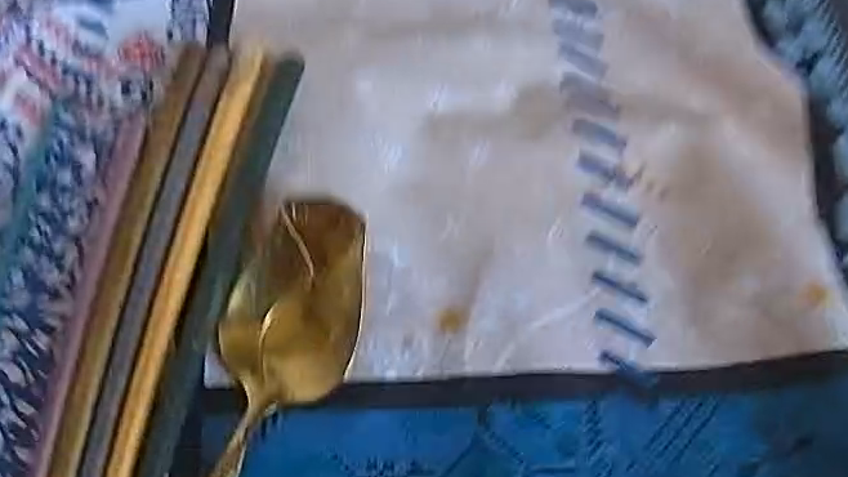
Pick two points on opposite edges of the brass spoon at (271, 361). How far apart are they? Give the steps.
Real size ~ 3.0 cm
Edges: (218, 344), (339, 384)
Size in the image = sqrt((339 - 218)**2 + (384 - 344)**2) = 127 px
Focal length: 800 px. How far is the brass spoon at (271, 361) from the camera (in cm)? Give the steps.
Distance from the camera = focal length * real size / size in the image = 800 * 3.0 / 127 = 18.9 cm
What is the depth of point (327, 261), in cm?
17.4
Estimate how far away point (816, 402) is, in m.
0.15
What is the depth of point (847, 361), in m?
0.15
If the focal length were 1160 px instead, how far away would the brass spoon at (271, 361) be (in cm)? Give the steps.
Distance from the camera = focal length * real size / size in the image = 1160 * 3.0 / 127 = 27.4 cm
